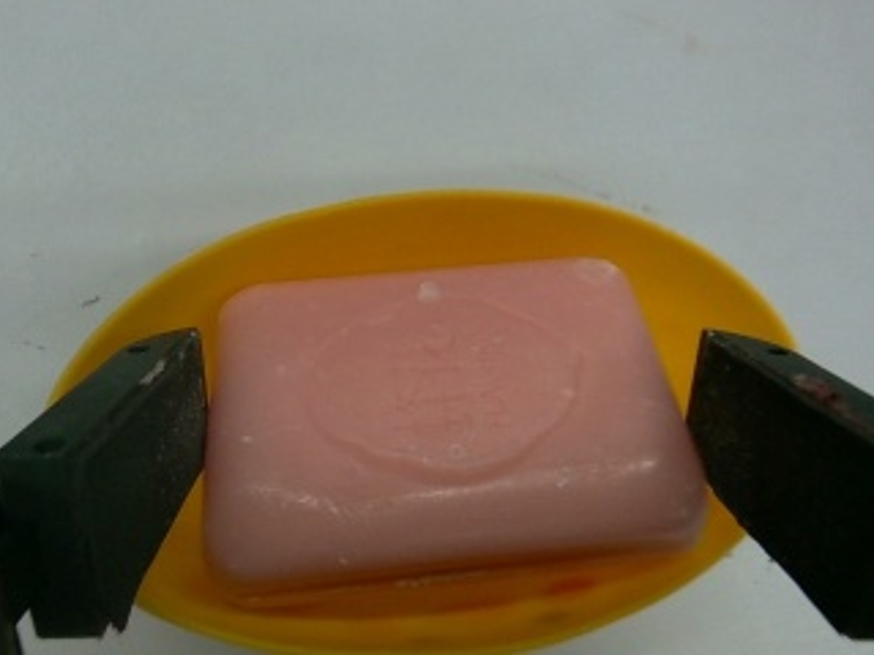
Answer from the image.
### How long is the pink soap bar please?
(1) 7.5 cm (2) 3.9 cm
(1) 7.5 cm

### Does the pink soap bar fit in 9.6 cm of space side to side?
(1) No (2) Yes
(2) Yes

### Need depth of the oval orange dish from the camera.
(1) 1.0 cm (2) 2.1 cm (3) 9.5 cm (4) 4.4 cm
(3) 9.5 cm

### Where along the depth axis is the pink soap bar, counting from the camera?
(1) 1.3 cm (2) 9.6 cm (3) 2.5 cm (4) 4.9 cm
(2) 9.6 cm

